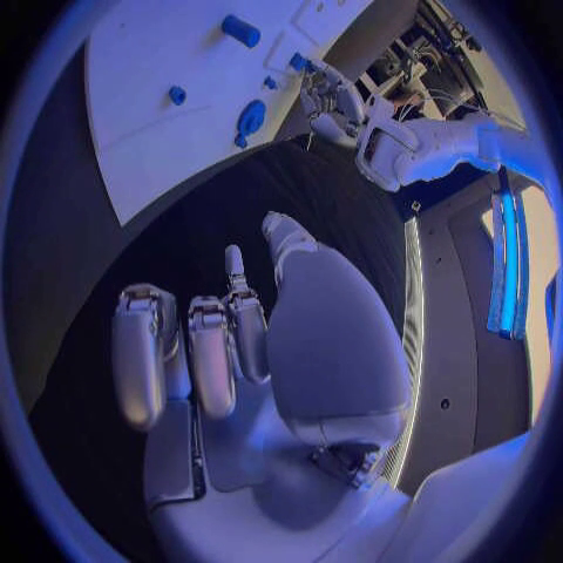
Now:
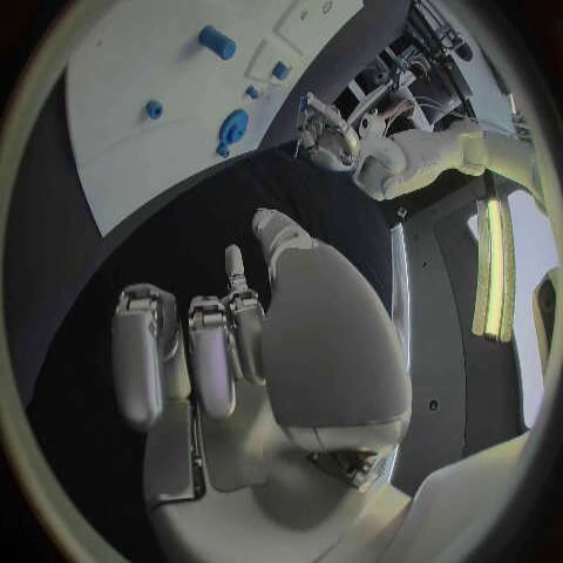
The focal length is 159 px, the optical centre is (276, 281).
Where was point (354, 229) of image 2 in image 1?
[368, 223]
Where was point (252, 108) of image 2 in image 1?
[270, 99]
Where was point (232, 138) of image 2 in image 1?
[250, 129]
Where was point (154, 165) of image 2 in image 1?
[174, 154]
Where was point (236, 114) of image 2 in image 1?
[254, 104]
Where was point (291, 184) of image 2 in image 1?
[305, 178]
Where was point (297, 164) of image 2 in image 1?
[311, 158]
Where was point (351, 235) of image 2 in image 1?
[365, 229]
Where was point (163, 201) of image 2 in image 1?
[182, 191]
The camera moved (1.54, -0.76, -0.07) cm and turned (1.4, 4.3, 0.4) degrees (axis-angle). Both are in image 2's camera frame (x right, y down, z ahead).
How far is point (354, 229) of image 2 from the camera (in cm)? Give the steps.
In image 1: (368, 223)
Lens distortion: too large to triangulate
Depth ≈ 159.3 cm
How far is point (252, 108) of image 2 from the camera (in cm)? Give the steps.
In image 1: (270, 99)
Lens distortion: too large to triangulate
Depth ≈ 23.1 cm
